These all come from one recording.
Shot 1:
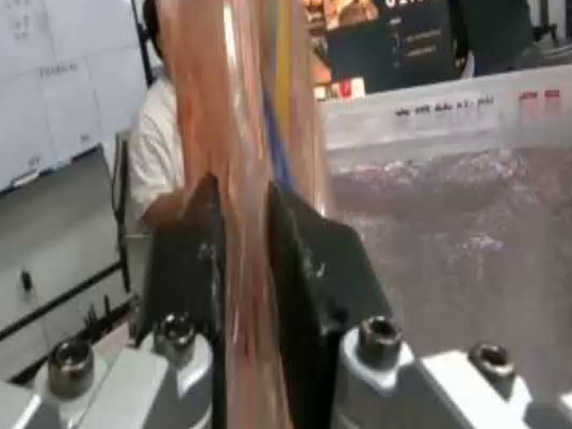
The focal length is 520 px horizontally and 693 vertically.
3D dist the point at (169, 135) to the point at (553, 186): 1.67 m
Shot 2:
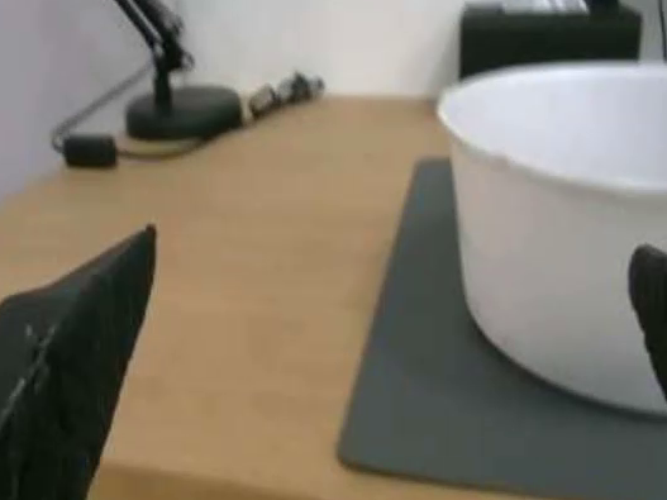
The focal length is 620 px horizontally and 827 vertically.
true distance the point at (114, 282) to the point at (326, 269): 0.34 m
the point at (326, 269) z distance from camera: 0.45 m
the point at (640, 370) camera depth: 0.28 m
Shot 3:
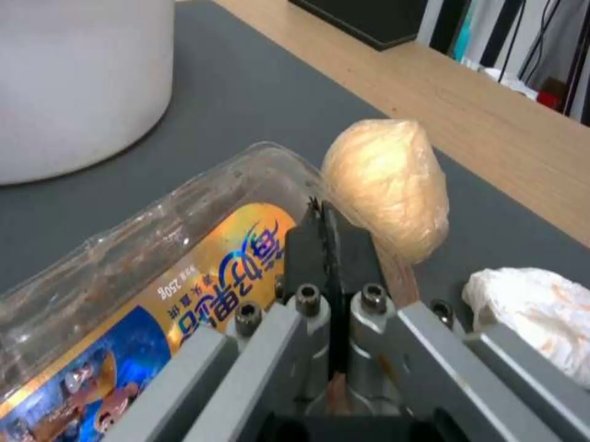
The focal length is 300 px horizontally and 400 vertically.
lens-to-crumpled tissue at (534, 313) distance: 0.15 m
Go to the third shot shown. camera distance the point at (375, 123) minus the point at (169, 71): -0.06 m
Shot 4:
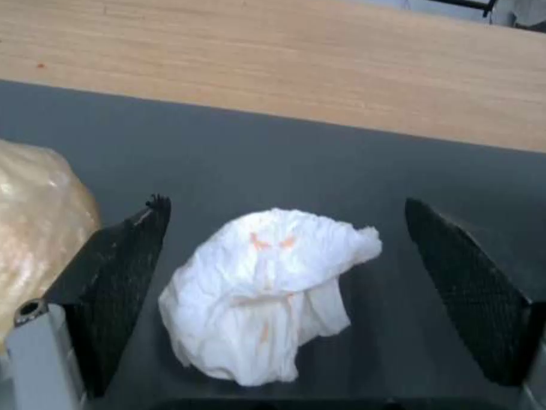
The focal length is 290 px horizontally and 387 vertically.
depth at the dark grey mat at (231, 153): 0.19 m
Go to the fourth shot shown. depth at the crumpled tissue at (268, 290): 0.10 m
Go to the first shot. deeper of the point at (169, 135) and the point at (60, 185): The point at (60, 185)
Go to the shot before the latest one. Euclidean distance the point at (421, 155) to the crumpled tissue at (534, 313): 0.08 m
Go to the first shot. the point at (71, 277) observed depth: 2.82 m
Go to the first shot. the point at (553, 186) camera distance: 0.29 m
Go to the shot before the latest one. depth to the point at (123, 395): 0.11 m
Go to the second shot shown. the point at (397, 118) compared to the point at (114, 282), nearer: The point at (114, 282)
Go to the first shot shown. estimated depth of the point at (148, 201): 1.80 m
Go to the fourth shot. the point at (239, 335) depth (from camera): 0.10 m
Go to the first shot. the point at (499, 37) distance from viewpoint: 1.84 m
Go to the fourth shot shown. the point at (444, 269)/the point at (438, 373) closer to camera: The point at (444, 269)
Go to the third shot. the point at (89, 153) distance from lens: 0.20 m
